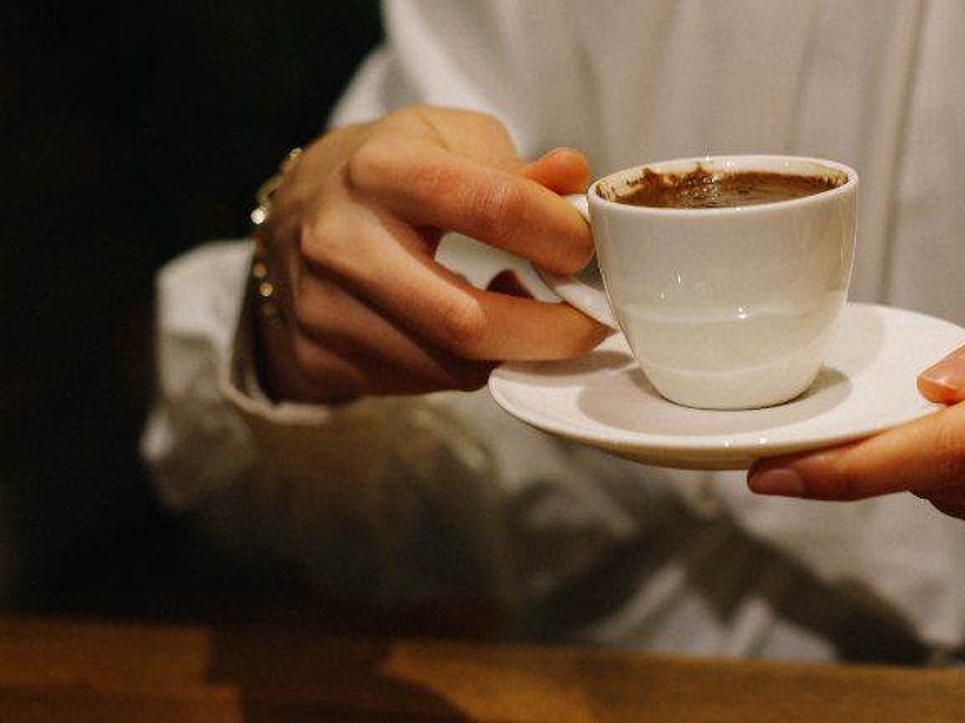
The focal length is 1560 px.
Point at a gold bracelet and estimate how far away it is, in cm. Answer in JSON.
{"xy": [260, 251], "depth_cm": 48.2}
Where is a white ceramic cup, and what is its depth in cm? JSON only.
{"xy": [722, 283], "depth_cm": 35.6}
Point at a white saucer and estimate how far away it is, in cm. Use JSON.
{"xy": [744, 434], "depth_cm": 35.3}
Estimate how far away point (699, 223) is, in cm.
34.9
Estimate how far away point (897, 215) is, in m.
0.50
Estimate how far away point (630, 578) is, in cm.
57.7
